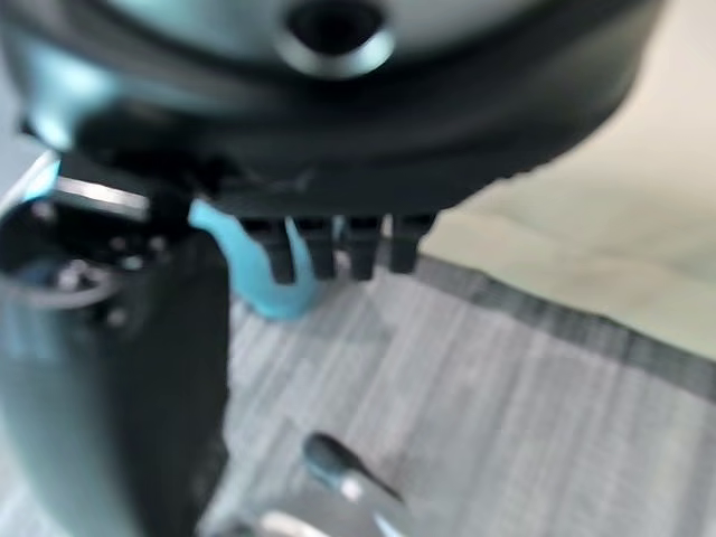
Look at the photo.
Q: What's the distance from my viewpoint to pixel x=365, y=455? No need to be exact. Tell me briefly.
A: Looks like 22 inches.
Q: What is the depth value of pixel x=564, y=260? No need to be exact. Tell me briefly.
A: Somewhere near 16 inches.
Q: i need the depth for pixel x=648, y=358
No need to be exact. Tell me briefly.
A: I'd estimate 20 inches.
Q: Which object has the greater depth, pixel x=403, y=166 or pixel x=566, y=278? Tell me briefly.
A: pixel x=566, y=278
